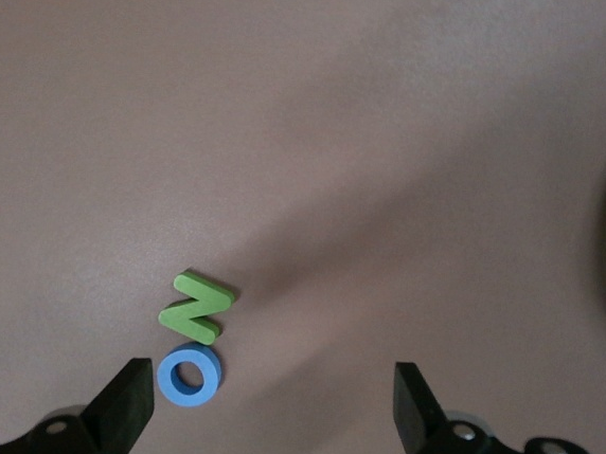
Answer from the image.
Question: How much distance separates the camera from the surface at (x=253, y=342)?
Answer: 0.221 meters

Question: Estimate the camera's range to the surface at (x=238, y=191).
Answer: 0.211 meters

Question: How far does the camera sit from the surface at (x=549, y=93)?
Answer: 0.203 meters

Question: What's the distance to the surface at (x=319, y=142) from the camera position?
Answer: 0.208 meters

